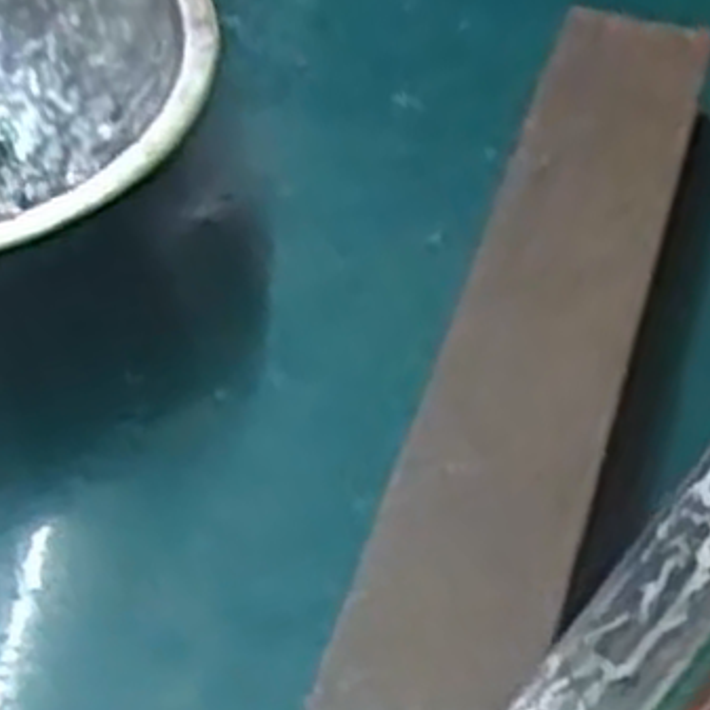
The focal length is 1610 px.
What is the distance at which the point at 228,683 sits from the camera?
24.7cm

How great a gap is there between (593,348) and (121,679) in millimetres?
99

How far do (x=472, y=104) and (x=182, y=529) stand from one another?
135 millimetres

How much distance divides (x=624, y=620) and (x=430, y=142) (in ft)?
0.589

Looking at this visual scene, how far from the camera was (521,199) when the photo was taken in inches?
12.04

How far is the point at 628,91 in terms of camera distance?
1.090 feet

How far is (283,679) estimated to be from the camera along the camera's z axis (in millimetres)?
249

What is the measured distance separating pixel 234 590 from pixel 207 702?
2.2cm

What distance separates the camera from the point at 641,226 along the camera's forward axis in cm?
30.5

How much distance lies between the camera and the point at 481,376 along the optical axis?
274mm

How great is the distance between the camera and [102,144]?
0.323 m

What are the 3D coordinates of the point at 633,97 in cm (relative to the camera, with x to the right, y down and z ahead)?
(5.4, -5.0, 33.1)

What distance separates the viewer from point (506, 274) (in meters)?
0.291

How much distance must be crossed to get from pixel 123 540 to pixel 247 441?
0.104 feet

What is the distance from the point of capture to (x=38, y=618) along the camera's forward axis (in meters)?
0.252

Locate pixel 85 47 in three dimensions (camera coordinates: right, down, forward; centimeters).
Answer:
(-5.7, -6.4, 34.4)

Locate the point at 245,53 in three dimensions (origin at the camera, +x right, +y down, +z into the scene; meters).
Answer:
(-0.025, -0.067, 0.366)
